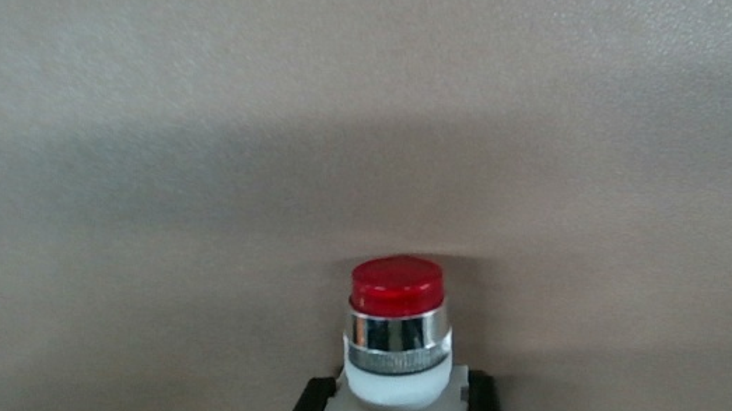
Let's figure out how wide the red button is.
a) 0.046 m
b) 0.022 m
c) 0.010 m
Answer: b) 0.022 m
Depth estimate for the red button, please.
a) 0.129 m
b) 0.085 m
Answer: a) 0.129 m
